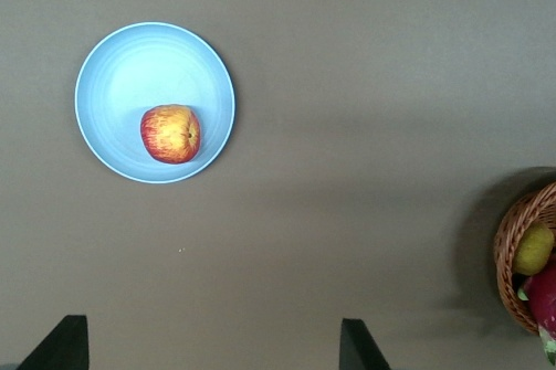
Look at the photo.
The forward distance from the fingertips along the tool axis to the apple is 13.3 inches.
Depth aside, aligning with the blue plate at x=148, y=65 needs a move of 4.3 inches left and 6.9 inches up.
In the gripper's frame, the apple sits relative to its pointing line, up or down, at 3.3 inches up.
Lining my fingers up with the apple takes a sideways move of 2.9 inches left.
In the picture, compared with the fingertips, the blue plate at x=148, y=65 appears higher.
